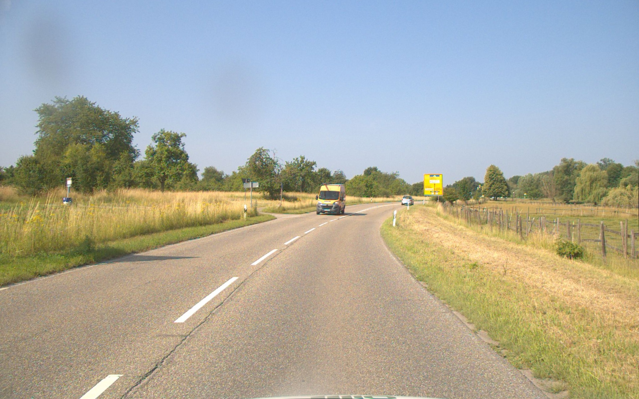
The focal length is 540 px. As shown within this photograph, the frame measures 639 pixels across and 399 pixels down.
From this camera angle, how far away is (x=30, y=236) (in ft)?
44.6

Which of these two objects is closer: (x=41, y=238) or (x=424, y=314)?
(x=424, y=314)

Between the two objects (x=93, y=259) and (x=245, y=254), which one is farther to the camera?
(x=245, y=254)

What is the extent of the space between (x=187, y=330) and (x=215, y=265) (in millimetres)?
6204

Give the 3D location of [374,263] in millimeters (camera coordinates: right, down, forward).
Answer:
(1250, 1590, 13354)

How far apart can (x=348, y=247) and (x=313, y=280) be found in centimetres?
763

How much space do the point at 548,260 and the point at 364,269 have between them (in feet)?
26.4

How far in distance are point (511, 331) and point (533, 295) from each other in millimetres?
2875

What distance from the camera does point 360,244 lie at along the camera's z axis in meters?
18.8

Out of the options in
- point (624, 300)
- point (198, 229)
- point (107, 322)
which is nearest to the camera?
point (107, 322)

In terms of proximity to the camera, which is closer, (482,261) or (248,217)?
(482,261)

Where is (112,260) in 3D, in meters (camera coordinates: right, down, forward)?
(-5.17, 1.49, 13.09)

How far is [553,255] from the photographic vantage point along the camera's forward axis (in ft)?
62.3

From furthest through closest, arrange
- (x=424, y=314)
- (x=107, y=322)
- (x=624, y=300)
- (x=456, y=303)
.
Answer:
(x=624, y=300)
(x=456, y=303)
(x=424, y=314)
(x=107, y=322)

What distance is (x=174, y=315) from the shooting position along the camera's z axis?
695 centimetres

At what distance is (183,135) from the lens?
6765 centimetres

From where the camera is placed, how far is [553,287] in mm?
10144

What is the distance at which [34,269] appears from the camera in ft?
33.5

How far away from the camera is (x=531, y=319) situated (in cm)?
648

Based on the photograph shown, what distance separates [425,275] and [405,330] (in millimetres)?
4675

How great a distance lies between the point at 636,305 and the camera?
9.60 meters

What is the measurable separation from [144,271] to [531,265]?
10.00m

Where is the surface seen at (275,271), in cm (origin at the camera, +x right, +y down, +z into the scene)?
(-103, 152, 1132)
